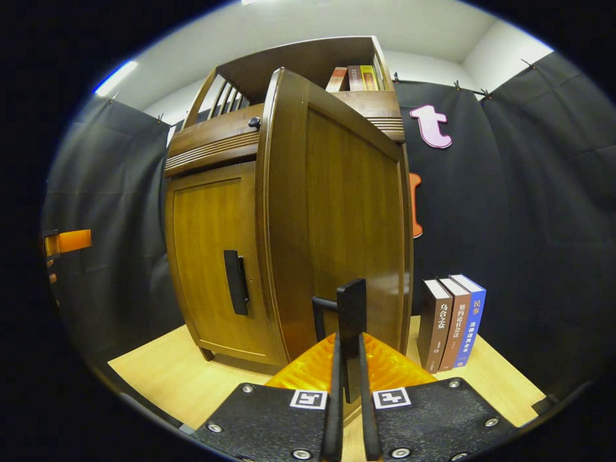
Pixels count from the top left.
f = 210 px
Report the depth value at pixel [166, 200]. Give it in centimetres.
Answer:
Pixel [166, 200] lies at roughly 47.3 centimetres from the camera.
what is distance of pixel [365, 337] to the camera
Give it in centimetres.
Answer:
The camera sees pixel [365, 337] at a depth of 12.4 centimetres.
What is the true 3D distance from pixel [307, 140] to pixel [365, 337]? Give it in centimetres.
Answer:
Pixel [307, 140] and pixel [365, 337] sit about 19.1 centimetres from each other.
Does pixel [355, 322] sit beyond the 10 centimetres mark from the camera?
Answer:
Yes
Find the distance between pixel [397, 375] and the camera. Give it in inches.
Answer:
Pixel [397, 375] sits 2.9 inches from the camera.
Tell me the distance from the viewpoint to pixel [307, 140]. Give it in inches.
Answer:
The depth of pixel [307, 140] is 7.0 inches.
